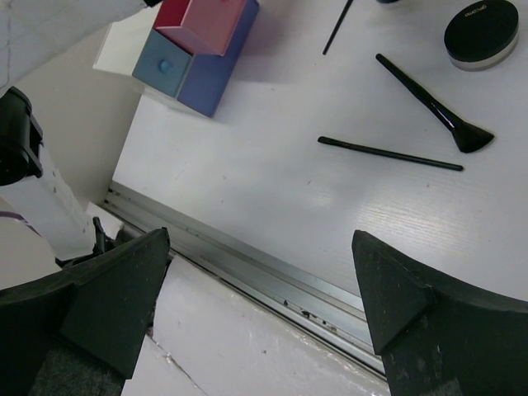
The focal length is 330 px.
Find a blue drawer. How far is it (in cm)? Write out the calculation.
Position in the image: (162, 65)
Edges: (141, 52), (184, 74)
Size in the image = sqrt((184 - 141)^2 + (74 - 52)^2) = 48 px
Real size ≈ 7.1 cm
Distance = focal length * real size / size in the image = 330 * 7.1 / 48 = 48.8 cm
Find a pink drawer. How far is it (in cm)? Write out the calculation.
Position in the image: (199, 25)
Edges: (153, 27), (234, 27)
Size in the image = 234 - 153 = 81 px
Real size ≈ 11.7 cm
Distance = focal length * real size / size in the image = 330 * 11.7 / 81 = 47.7 cm
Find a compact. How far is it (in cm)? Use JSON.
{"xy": [481, 36], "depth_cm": 31.2}
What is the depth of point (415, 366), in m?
0.08
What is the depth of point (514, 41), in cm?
30.5
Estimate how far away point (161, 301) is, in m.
0.55
